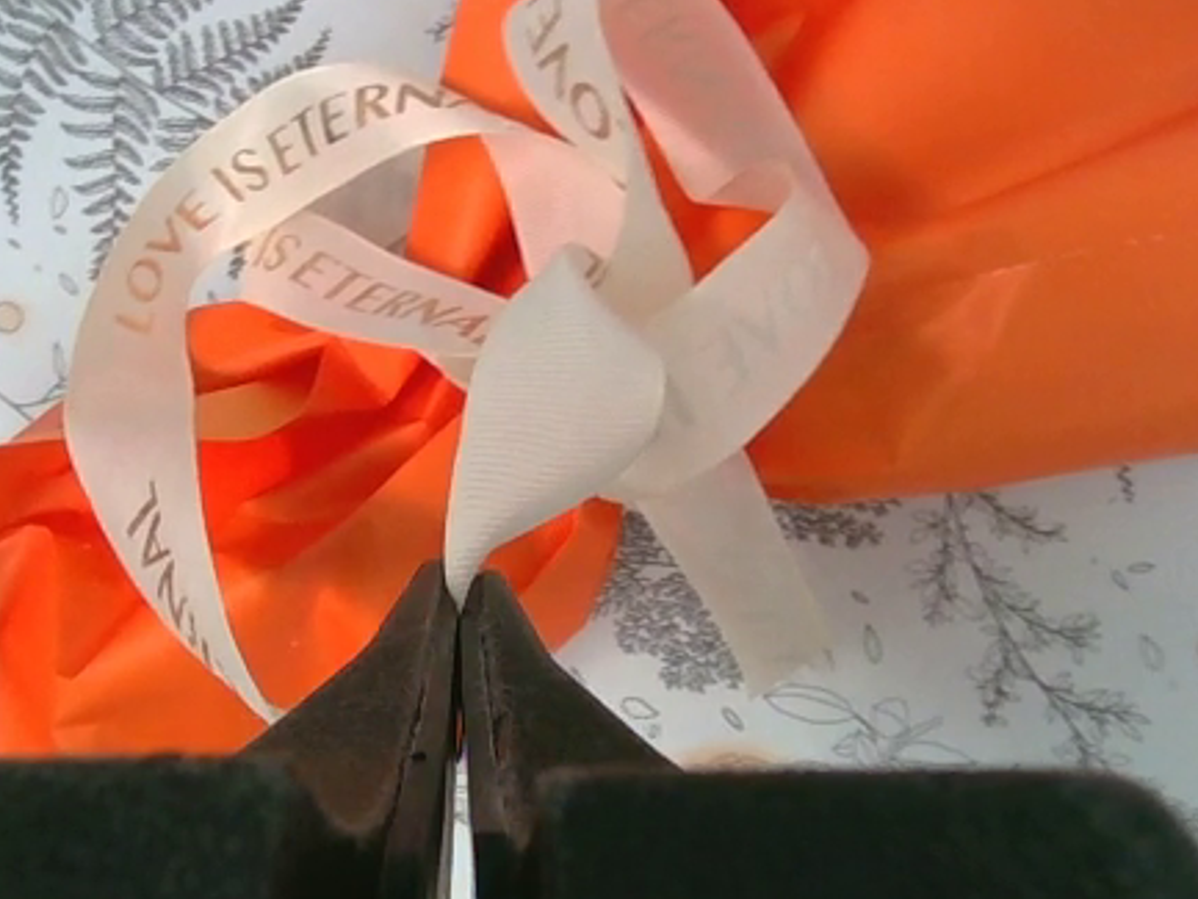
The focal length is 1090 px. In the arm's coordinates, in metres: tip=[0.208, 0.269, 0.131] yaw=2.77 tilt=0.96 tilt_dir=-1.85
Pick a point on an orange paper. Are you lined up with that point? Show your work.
Orange paper: pixel (1049, 23)
Going straight down, the gripper lands at: (534, 571)
Error right in the image ≈ 0.105 m
Error up in the image ≈ 0.106 m
Image right, in the arm's axes = (cos(yaw), sin(yaw)) = (cos(2.77), sin(2.77)) = (-0.932, 0.363)
Image up, in the arm's axes = (-sin(yaw), cos(yaw)) = (-0.363, -0.932)
Move = error right · image right + error up · image up = 0.105 · (-0.932, 0.363) + 0.106 · (-0.363, -0.932) = (-0.136, -0.061) m
New position = tip + move = (0.208, 0.269) + (-0.136, -0.061) = (0.072, 0.208) m
Distance to move = √((-0.136)² + (-0.061)²) = 0.149 m
Lined up (within 0.02 m)? 0.149 ≥ 0.02, so no
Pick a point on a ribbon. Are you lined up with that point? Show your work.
Ribbon: pixel (623, 377)
Going straight down, the gripper lands at: (534, 571)
Error right in the image ≈ 0.022 m
Error up in the image ≈ 0.027 m
Image right, in the arm's axes = (cos(yaw), sin(yaw)) = (cos(2.77), sin(2.77)) = (-0.932, 0.363)
Image up, in the arm's axes = (-sin(yaw), cos(yaw)) = (-0.363, -0.932)
Move = error right · image right + error up · image up = 0.022 · (-0.932, 0.363) + 0.027 · (-0.363, -0.932) = (-0.030, -0.017) m
New position = tip + move = (0.208, 0.269) + (-0.030, -0.017) = (0.178, 0.252) m
Distance to move = √((-0.030)² + (-0.017)²) = 0.034 m
Lined up (within 0.02 m)? 0.034 ≥ 0.02, so no
